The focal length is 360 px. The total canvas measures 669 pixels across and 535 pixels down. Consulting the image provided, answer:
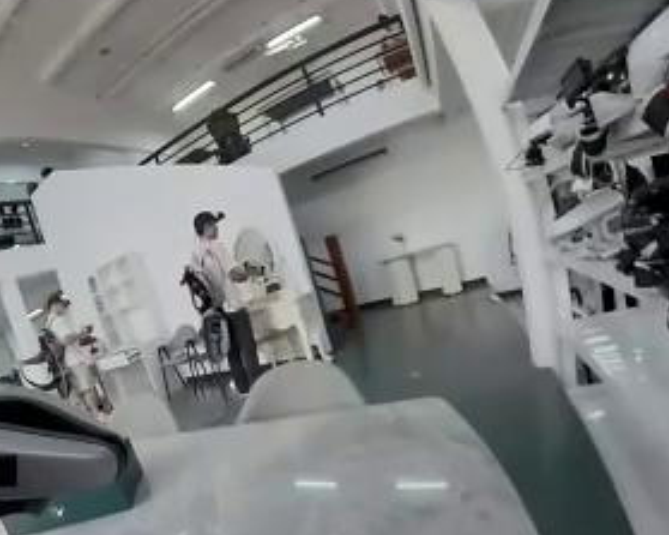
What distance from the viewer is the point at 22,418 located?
0.15 metres

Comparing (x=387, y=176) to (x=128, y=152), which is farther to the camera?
(x=128, y=152)

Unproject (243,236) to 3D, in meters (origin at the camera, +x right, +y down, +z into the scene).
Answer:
(-0.945, -0.354, 3.844)

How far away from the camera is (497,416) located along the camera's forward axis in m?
1.96

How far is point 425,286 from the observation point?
240.64 inches

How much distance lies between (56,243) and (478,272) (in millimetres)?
6489

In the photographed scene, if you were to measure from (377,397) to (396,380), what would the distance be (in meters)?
0.31

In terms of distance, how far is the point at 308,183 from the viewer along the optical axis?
6164mm

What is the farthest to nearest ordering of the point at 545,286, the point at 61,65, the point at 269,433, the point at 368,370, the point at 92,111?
the point at 92,111, the point at 61,65, the point at 368,370, the point at 545,286, the point at 269,433

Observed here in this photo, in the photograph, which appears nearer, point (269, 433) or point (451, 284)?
point (269, 433)

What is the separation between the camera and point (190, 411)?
3.16 meters

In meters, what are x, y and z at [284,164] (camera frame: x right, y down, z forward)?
(-0.658, -1.465, 5.214)

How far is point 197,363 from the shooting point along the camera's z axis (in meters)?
4.02

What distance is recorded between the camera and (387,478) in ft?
1.41

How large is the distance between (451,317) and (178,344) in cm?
332.4

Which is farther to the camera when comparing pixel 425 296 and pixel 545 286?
pixel 425 296

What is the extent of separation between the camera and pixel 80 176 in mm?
4245

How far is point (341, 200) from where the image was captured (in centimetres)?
611.7

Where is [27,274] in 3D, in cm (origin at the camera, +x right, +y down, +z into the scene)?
(-449.4, -14.8, 419.3)

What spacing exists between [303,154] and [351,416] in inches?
191.09

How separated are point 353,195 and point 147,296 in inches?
140.81

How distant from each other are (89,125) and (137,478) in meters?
7.93

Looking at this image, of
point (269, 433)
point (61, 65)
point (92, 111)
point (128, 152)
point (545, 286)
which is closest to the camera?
point (269, 433)
